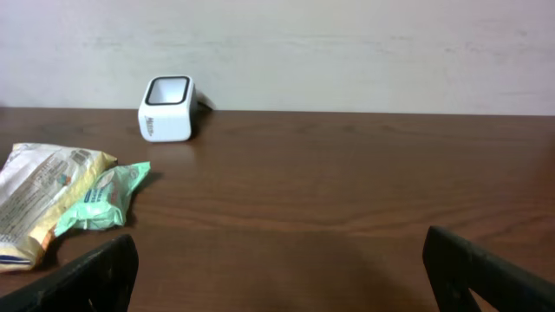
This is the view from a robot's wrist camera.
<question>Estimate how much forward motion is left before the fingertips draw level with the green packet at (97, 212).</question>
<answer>177mm</answer>
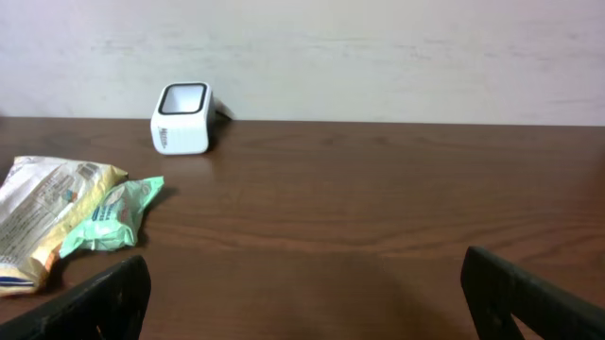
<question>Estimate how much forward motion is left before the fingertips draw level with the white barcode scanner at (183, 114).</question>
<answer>394mm</answer>
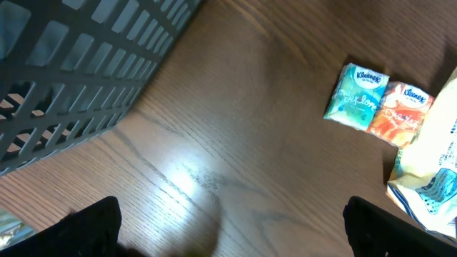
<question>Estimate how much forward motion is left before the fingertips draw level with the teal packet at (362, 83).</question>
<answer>209mm</answer>
